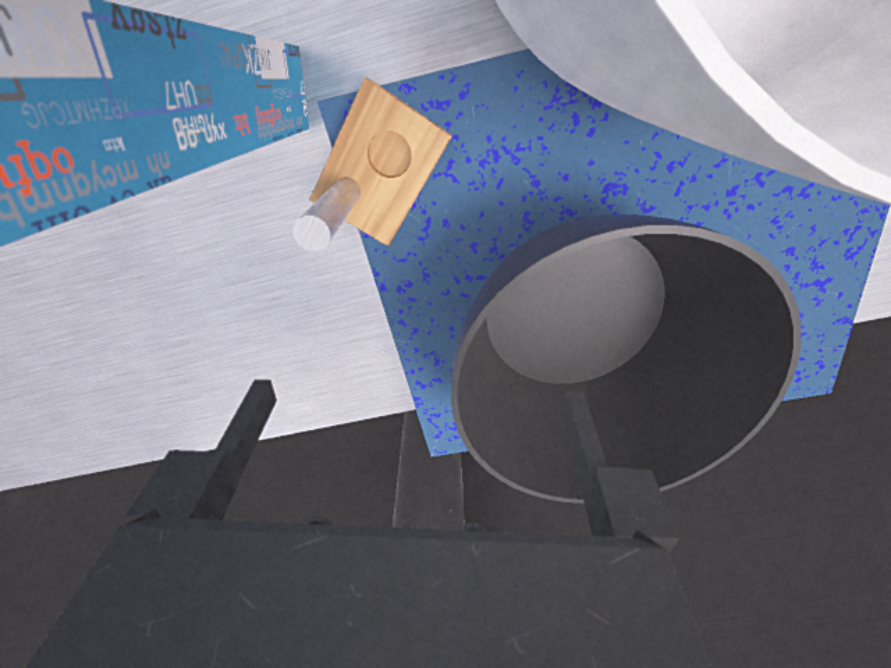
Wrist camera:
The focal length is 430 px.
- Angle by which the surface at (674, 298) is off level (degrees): 67
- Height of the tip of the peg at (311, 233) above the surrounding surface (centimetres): 7.0
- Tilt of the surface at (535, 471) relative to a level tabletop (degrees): 82
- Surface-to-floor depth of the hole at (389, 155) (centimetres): 0.6
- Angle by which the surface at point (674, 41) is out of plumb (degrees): 0
